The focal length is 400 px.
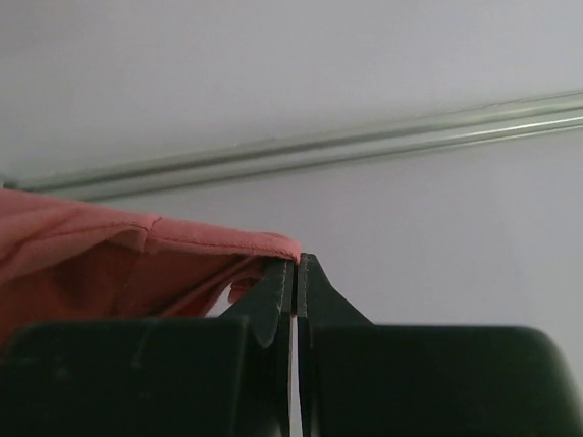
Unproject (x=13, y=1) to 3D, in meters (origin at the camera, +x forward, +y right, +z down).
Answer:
(0.240, -0.167, -0.130)

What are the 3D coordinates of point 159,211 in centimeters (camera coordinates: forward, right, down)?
(44.3, -14.5, -0.8)

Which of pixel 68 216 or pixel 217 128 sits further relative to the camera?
pixel 217 128

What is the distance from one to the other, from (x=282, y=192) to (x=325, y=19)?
19.7 centimetres

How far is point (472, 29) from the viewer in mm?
301

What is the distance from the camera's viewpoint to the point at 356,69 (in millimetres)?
330

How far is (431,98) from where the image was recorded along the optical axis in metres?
0.386

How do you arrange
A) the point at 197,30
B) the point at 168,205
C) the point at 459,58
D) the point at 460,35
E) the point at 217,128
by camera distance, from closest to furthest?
the point at 197,30 < the point at 460,35 < the point at 459,58 < the point at 217,128 < the point at 168,205

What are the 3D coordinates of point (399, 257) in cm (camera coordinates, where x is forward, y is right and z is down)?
(39.8, 10.8, 3.9)

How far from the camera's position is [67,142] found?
385 millimetres

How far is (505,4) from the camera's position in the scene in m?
0.282

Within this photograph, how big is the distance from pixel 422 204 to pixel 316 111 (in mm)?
147

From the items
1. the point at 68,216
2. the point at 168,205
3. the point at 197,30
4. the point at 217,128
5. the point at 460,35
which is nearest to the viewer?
the point at 68,216

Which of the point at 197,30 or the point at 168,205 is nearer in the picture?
the point at 197,30

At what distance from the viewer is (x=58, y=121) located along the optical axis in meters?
0.355

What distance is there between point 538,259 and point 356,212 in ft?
0.604

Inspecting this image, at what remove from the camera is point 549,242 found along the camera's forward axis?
38.6 centimetres

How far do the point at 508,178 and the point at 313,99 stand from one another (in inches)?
8.90

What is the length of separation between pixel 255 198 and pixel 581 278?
0.333 m

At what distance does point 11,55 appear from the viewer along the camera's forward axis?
27.9cm

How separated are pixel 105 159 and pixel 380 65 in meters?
0.294

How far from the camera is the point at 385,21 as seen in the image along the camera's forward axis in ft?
0.929

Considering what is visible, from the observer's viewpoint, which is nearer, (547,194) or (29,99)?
(29,99)
